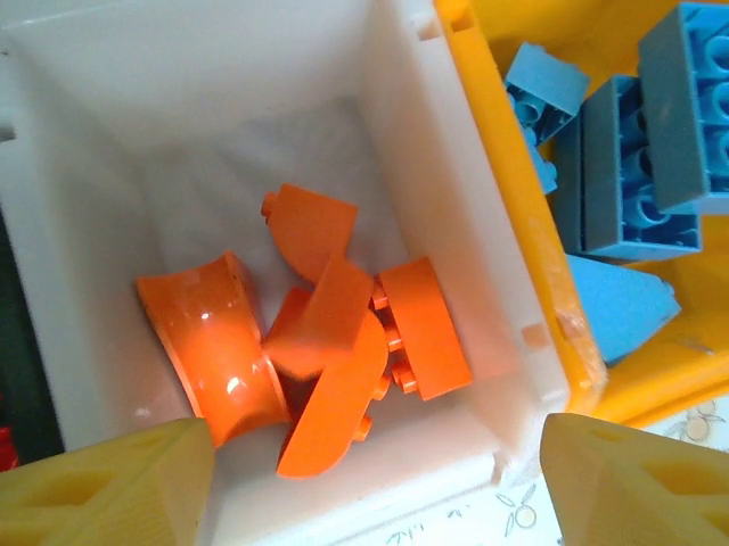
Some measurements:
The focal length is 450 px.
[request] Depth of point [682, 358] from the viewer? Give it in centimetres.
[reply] Looks like 16.1cm.
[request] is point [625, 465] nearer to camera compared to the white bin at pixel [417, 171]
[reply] Yes.
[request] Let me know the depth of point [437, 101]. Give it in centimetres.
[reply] It's 12.5cm away.
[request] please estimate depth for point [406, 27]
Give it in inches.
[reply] I'd estimate 5.0in.
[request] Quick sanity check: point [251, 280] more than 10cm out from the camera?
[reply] Yes.
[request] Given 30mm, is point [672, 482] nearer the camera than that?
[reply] No.
